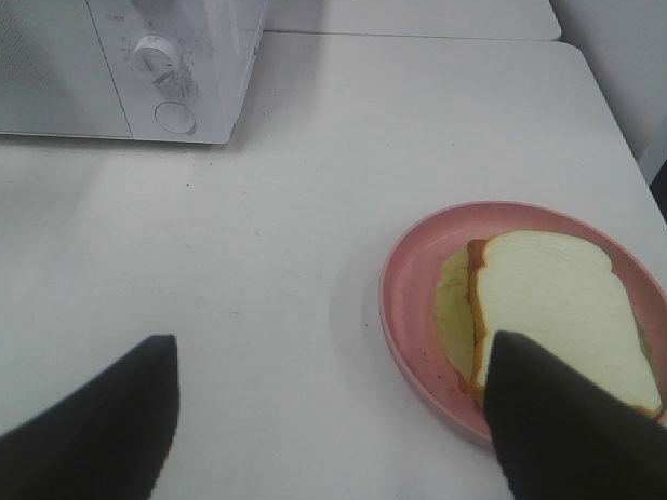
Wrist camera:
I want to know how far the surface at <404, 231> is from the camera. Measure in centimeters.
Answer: 46.6
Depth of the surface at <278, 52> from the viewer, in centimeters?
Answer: 65.7
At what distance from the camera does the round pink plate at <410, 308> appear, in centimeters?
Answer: 40.0
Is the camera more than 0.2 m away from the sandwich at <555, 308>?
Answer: yes
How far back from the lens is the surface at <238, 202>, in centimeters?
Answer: 48.8
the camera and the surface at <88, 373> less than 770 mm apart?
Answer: yes
